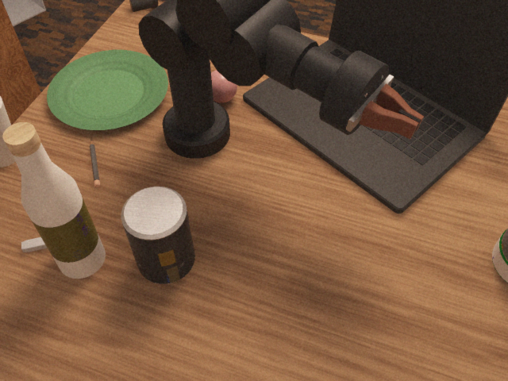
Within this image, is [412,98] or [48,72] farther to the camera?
[48,72]

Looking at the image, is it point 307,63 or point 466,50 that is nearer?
point 307,63

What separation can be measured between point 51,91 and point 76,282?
1.165 feet

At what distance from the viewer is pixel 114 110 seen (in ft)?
2.811

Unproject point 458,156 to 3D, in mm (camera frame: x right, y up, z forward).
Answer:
(297, 49, 781)

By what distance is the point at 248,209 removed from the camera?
741 mm

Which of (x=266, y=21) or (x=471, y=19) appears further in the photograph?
(x=471, y=19)

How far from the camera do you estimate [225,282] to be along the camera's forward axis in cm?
67.1

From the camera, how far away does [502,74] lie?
2.446ft

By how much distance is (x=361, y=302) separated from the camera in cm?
65.3

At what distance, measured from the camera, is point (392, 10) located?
828 millimetres

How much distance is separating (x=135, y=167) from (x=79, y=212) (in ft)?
0.650

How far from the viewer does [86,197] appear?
75.5 cm

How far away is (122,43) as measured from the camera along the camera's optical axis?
97.0 cm

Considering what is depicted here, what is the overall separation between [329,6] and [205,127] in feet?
5.720

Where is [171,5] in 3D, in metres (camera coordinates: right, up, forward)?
(-0.098, 0.219, 0.639)
